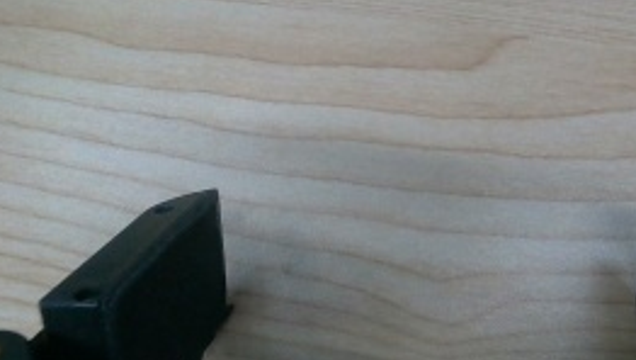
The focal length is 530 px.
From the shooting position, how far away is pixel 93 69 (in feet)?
0.450

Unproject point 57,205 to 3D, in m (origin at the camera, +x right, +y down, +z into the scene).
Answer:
(-0.055, 0.006, 0.118)

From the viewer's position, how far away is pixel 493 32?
0.427ft

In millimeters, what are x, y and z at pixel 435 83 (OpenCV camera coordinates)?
(28, -23, 124)

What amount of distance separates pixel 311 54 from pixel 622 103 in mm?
75

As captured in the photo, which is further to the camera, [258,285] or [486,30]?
[486,30]

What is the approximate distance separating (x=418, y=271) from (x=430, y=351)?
0.051ft

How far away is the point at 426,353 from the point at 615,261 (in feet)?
0.139

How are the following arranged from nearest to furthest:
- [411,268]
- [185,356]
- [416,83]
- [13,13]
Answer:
[185,356], [411,268], [416,83], [13,13]

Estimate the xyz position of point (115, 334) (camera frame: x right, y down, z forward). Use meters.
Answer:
(-0.023, 0.018, 0.063)

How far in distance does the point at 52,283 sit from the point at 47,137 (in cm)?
3.6

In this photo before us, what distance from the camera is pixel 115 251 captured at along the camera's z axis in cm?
7.4

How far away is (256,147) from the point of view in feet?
0.395

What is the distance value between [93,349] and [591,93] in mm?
113

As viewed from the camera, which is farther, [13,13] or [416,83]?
[13,13]

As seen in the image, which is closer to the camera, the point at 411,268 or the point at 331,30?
the point at 411,268

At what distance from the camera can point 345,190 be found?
11.2cm

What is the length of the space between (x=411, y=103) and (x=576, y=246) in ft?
0.159

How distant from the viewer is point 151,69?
0.135m

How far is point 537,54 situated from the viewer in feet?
0.411

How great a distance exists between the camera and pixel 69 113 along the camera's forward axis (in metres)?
0.131

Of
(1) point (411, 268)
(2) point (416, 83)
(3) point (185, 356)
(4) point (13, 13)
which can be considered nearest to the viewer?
(3) point (185, 356)

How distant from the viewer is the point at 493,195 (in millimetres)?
108
